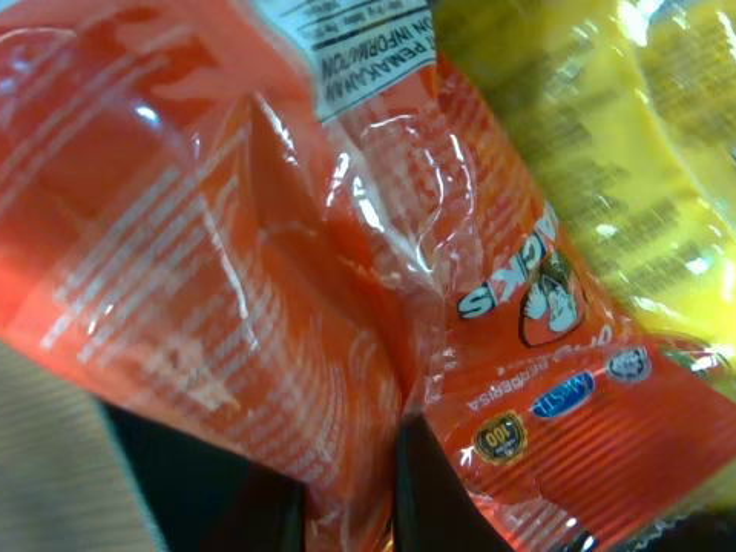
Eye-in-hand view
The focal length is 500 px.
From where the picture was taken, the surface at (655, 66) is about 5.6 in away.
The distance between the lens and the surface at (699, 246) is 5.7 in.
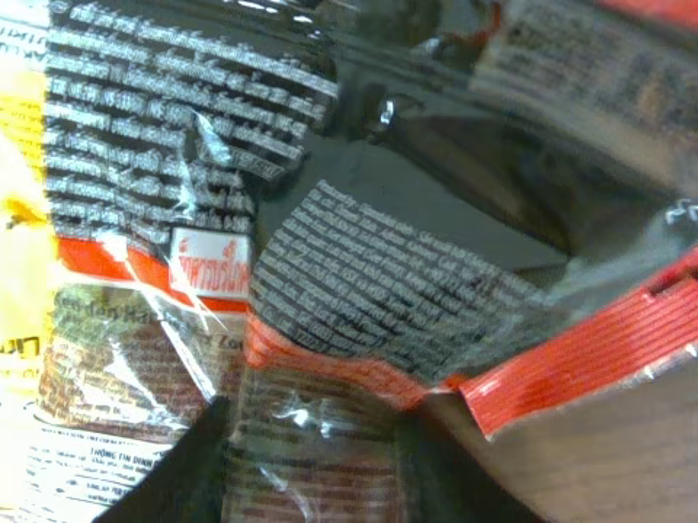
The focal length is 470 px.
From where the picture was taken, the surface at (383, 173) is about 3.1 in away.
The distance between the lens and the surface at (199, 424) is 3.1 in.
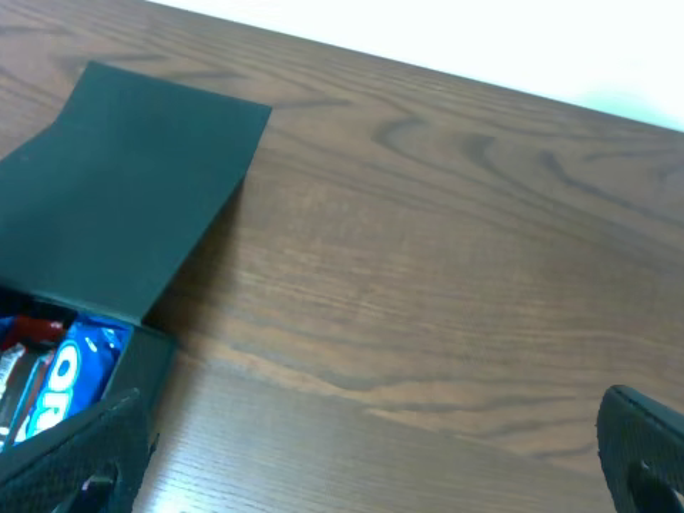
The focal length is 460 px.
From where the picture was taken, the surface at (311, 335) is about 16.0 in away.
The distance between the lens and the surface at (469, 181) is 17.6 in.
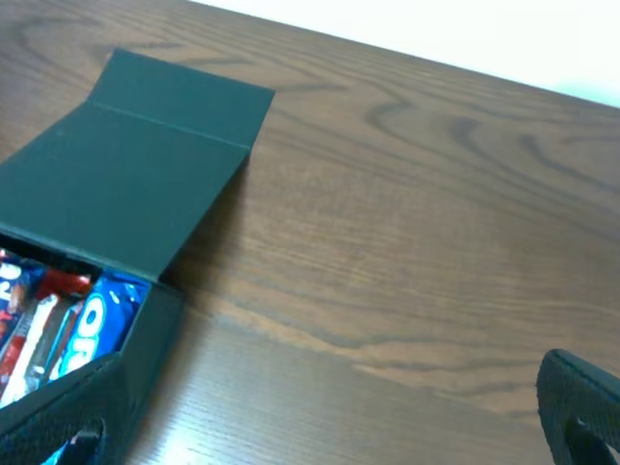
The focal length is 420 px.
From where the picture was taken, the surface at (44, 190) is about 15.2 in away.
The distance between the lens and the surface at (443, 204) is 16.8 in.
